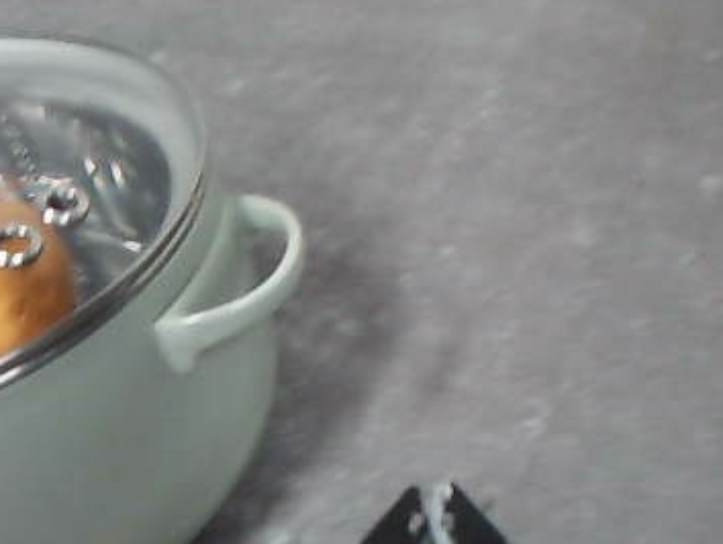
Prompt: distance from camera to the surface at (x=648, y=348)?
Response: 42.4 cm

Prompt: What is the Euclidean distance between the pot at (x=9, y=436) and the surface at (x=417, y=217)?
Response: 29.2 cm

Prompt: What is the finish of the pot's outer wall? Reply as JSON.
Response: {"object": "pot outer wall", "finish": "smooth and plain"}

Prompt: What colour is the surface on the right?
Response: Mottled grey

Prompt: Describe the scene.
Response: A pale green pot with a looped handle and a metal rim stands on a grey surface, cut off by the left edge of the photo. Inside it are a rounded orange item and some shiny metallic rings. The dark tips of a gripper show at the bottom edge.

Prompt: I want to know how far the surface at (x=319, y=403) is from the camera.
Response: 42.6 cm

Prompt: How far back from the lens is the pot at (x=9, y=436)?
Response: 27.6 cm

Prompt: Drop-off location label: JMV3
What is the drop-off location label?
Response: The drop-off location label is JMV3.

